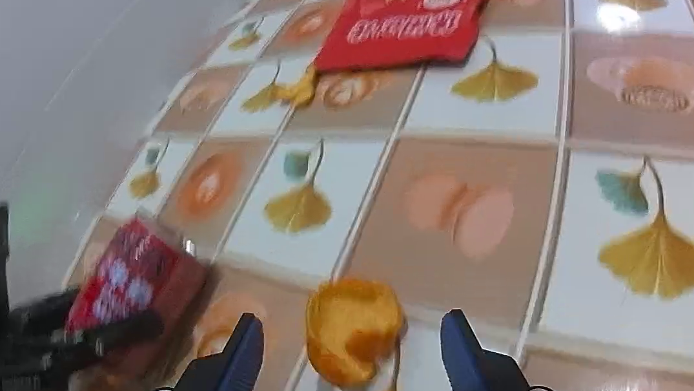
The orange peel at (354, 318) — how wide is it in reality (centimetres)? 3.8
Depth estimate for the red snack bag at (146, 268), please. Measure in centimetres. 19.5
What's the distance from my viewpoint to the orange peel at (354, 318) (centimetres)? 16.0
